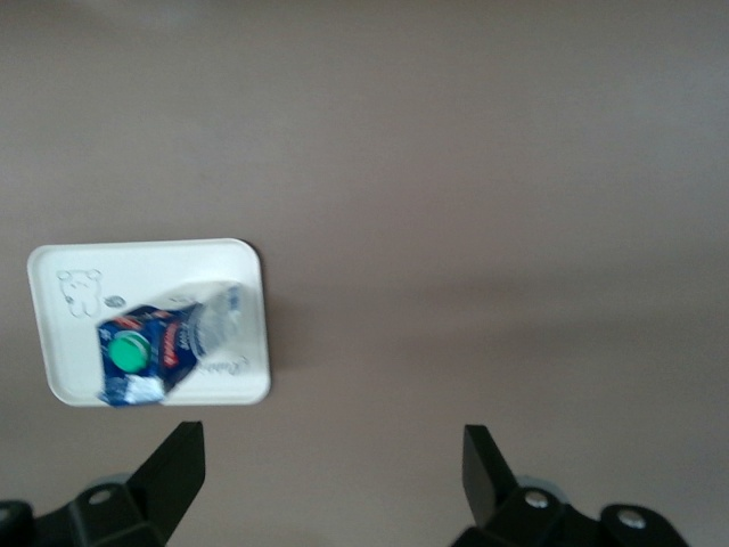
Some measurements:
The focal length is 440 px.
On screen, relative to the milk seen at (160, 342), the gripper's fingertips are lower.
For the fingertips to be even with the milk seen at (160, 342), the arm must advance 9.2 inches.
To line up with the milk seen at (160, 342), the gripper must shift left.
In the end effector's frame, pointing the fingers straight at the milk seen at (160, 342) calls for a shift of 6.9 inches to the left and 1.1 inches down.
